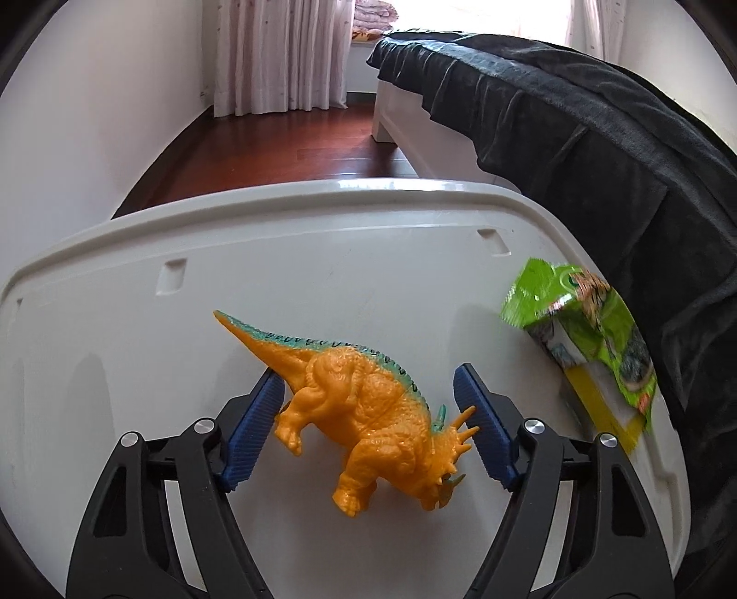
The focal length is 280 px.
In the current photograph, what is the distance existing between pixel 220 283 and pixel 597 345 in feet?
0.69

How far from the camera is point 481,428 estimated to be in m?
0.08

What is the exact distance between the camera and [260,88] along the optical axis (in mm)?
1206

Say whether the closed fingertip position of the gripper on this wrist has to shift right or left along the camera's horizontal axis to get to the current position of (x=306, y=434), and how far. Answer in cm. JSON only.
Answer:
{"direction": "left", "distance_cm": 2.7}

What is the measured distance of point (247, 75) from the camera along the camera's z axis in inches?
44.80

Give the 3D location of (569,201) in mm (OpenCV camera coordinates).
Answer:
(224, -111, 249)

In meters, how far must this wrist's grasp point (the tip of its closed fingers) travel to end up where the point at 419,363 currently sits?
0.03

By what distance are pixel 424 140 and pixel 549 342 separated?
71.8 cm

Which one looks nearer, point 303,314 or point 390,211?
point 303,314

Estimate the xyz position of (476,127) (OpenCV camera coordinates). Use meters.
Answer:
(0.182, -0.298, 0.401)

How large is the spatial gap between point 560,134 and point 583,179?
2.55 inches

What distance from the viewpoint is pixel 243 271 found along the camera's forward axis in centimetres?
15.6

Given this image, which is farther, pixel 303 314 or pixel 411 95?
pixel 411 95

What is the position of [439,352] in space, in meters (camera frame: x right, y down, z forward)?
(0.035, 0.027, 0.140)

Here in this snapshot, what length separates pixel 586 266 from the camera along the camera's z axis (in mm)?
194

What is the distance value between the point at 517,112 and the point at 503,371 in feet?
1.17

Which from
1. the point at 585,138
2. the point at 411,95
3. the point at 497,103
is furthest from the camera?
the point at 411,95

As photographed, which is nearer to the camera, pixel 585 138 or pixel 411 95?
pixel 585 138

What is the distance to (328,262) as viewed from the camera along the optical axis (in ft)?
0.55

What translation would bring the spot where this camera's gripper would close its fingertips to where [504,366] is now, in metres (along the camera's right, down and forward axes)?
(0.072, 0.001, 0.007)

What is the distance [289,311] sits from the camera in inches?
5.67

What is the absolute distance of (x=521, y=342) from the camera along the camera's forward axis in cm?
14.8

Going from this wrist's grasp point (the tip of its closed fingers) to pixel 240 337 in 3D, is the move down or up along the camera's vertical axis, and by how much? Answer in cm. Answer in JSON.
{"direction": "up", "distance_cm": 2.1}

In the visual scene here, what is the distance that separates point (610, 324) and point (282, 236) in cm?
20.5

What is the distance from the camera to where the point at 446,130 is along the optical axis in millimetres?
543

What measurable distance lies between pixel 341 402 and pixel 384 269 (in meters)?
0.10

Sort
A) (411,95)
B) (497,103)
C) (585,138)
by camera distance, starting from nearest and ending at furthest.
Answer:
(585,138), (497,103), (411,95)
